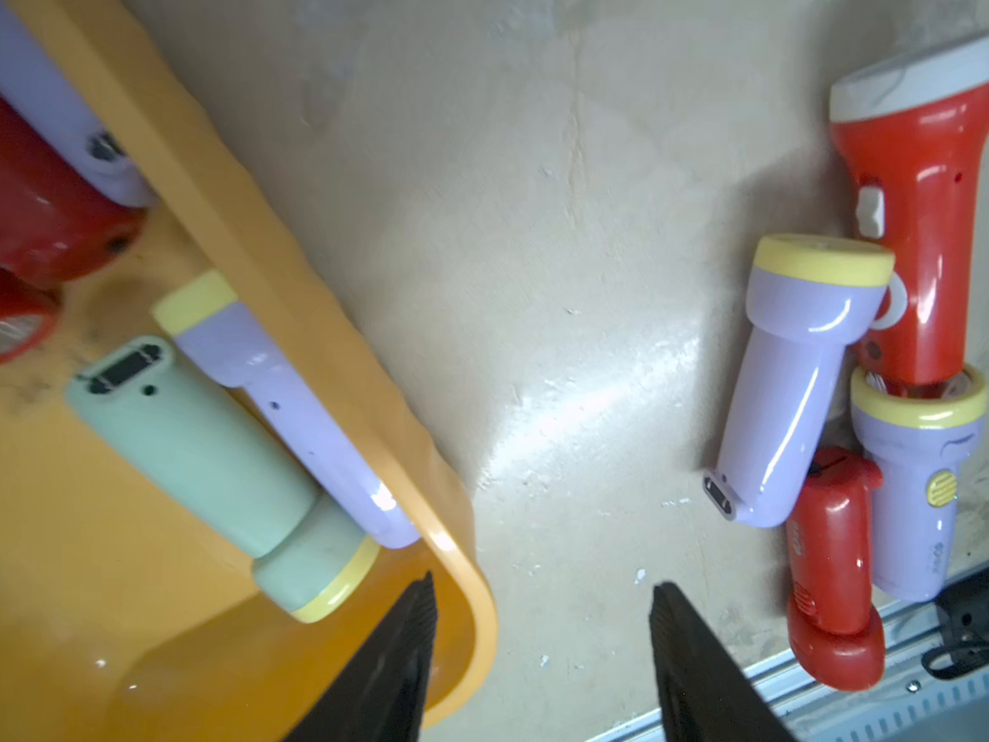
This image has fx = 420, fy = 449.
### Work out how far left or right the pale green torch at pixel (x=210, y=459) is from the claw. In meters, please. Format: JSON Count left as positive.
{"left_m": 0.118}

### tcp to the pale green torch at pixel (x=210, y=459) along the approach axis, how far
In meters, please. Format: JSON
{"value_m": 0.056}

